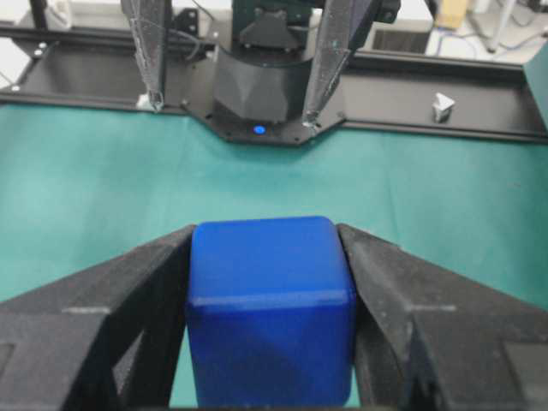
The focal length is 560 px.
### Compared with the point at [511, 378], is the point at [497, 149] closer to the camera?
no

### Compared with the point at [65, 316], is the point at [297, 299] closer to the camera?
no

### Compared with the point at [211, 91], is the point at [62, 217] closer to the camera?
yes

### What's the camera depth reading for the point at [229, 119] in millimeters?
Estimated at 613 mm.

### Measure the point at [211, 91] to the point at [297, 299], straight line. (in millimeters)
544 mm or so.

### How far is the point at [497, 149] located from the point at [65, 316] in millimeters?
Just about 629 mm.

